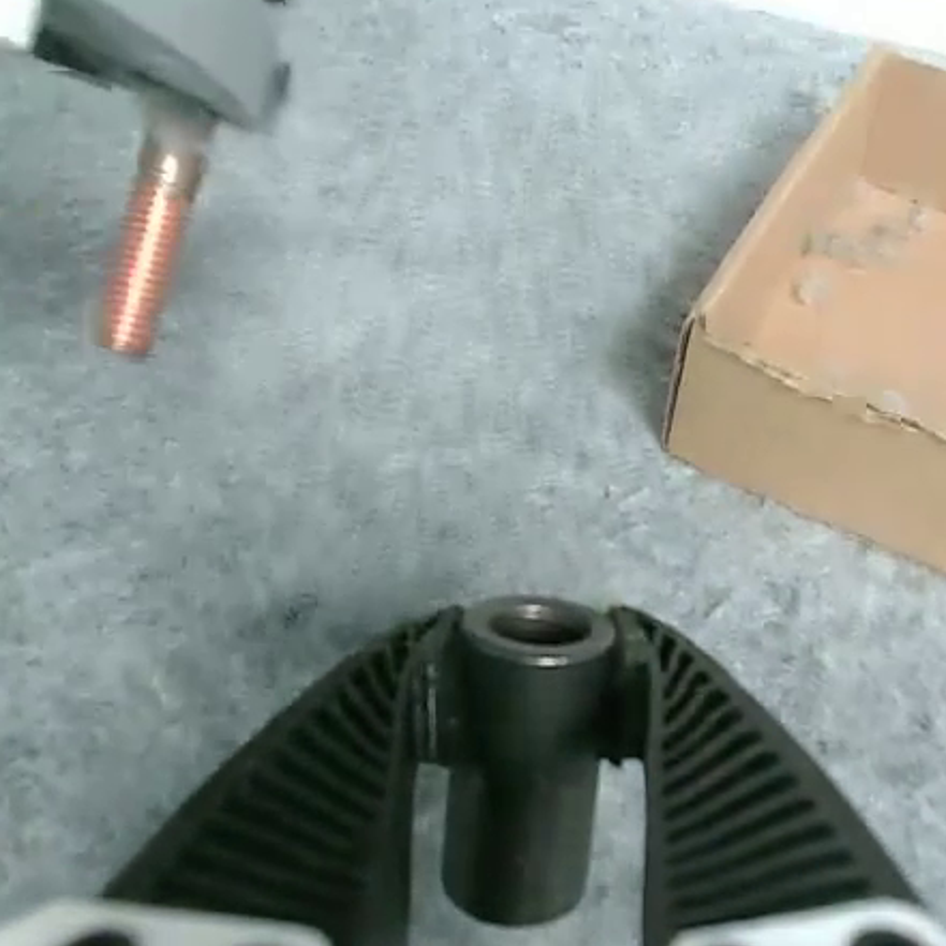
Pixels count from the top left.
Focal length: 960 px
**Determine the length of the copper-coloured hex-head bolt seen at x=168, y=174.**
Approximately 39 millimetres

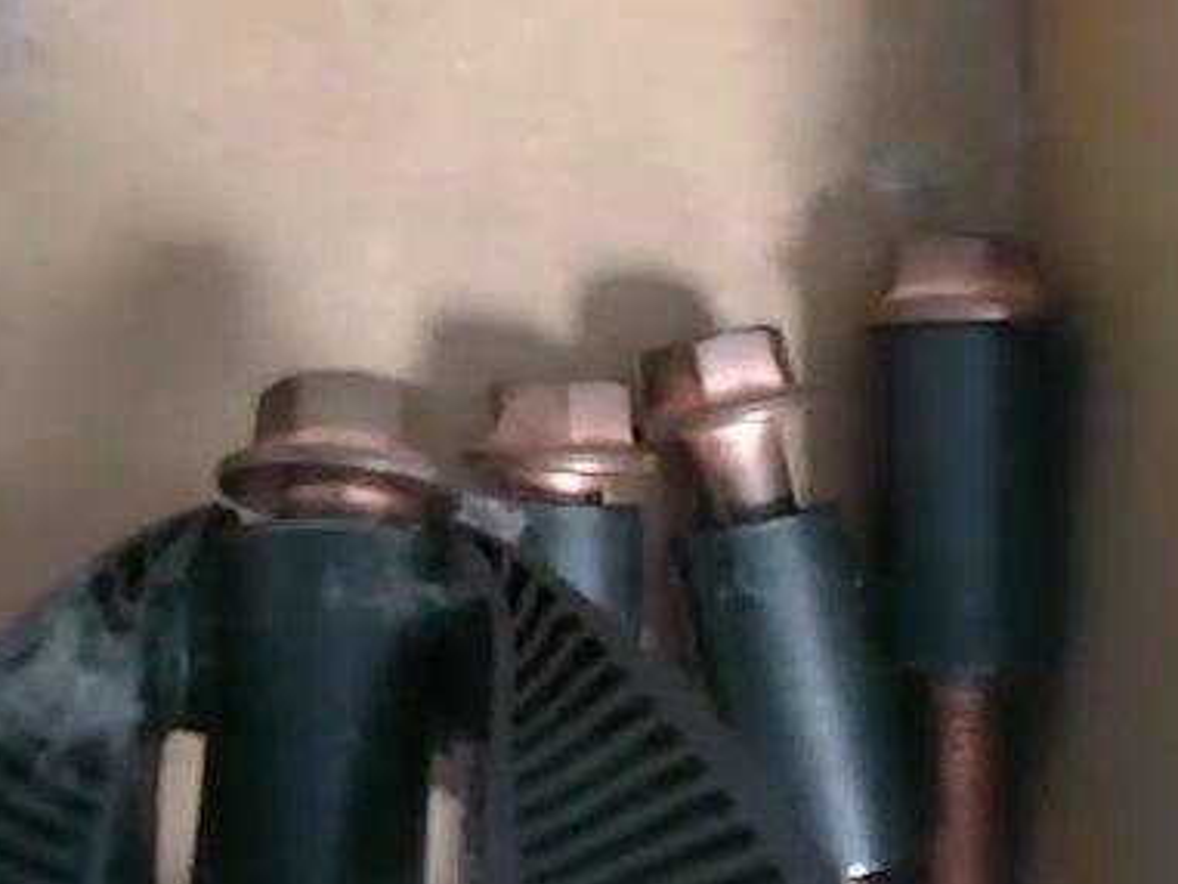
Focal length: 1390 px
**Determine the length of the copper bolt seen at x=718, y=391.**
Approximately 19 millimetres

